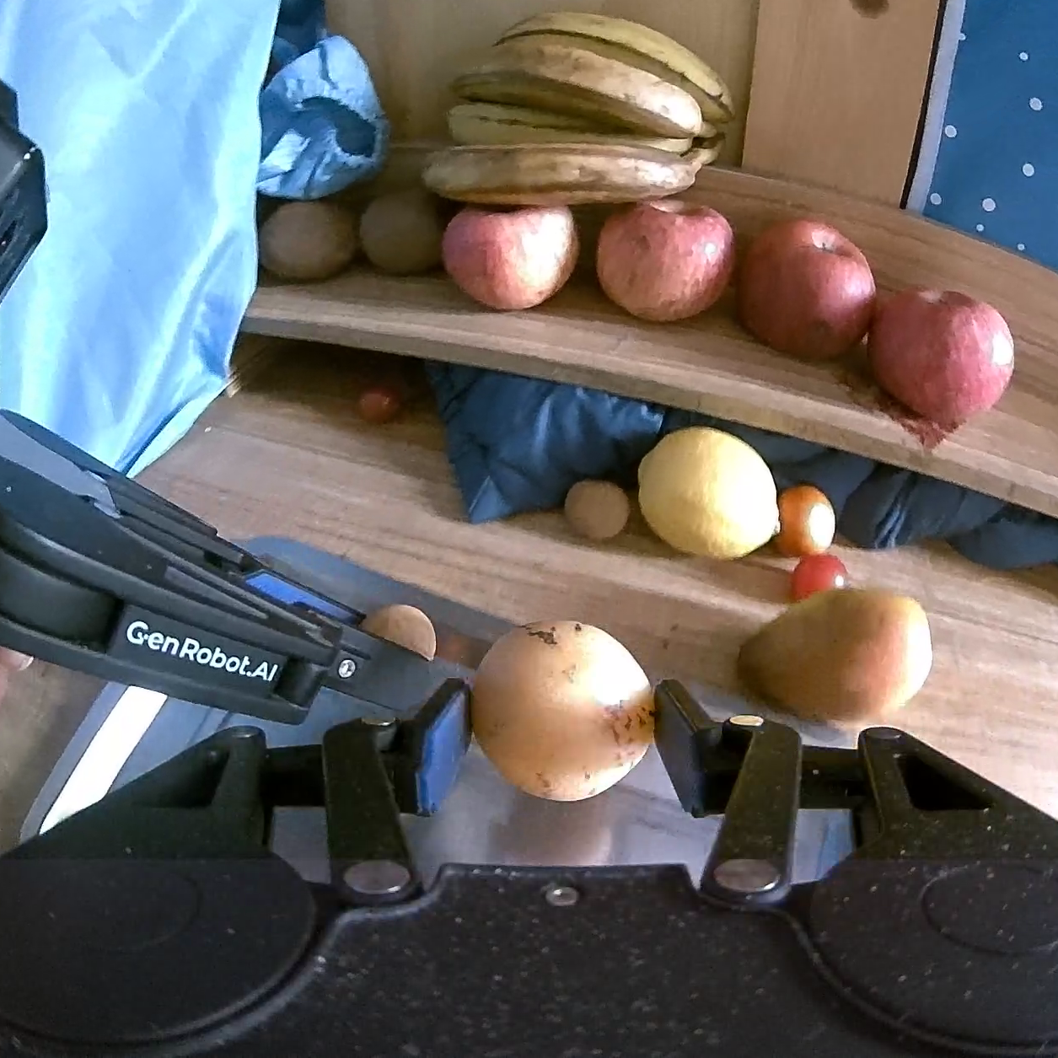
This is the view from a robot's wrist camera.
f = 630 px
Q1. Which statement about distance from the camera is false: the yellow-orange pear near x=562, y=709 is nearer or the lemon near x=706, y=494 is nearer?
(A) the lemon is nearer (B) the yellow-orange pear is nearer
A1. A

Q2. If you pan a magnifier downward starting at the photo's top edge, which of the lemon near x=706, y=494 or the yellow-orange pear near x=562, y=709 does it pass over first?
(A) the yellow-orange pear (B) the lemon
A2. B

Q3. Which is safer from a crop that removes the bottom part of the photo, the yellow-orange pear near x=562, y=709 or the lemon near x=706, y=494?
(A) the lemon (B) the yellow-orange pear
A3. A

